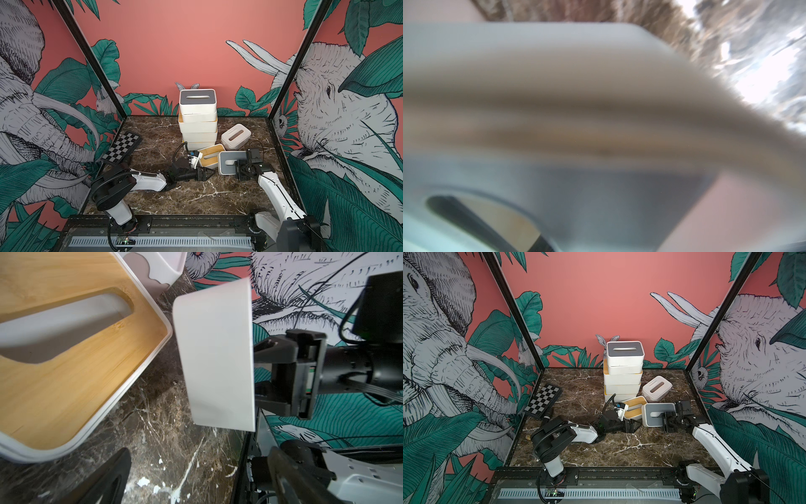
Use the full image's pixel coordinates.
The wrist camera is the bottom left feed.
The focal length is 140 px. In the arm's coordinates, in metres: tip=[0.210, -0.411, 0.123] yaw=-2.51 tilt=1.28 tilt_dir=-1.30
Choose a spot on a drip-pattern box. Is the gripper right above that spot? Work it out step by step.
Drip-pattern box: pixel (153, 271)
Going straight down, the gripper lands at: (122, 466)
Error right in the image ≈ -0.063 m, ignoring height (the point only appears right of the landing spot because of the viewpoint)
Error up in the image ≈ 0.211 m
Image right, in the arm's axes = (cos(yaw), sin(yaw)) = (cos(-2.51), sin(-2.51)) = (-0.807, -0.590)
Image up, in the arm's axes = (-sin(yaw), cos(yaw)) = (0.590, -0.807)
Move = error right · image right + error up · image up = -0.063 · (-0.807, -0.590) + 0.211 · (0.590, -0.807) = (0.175, -0.133) m
Target = tip + move = (0.210, -0.411) + (0.175, -0.133) = (0.385, -0.544) m
Distance to move = √(0.175² + (-0.133)²) = 0.220 m
Lined up (within 0.02 m)? 0.220 ≥ 0.02, so no
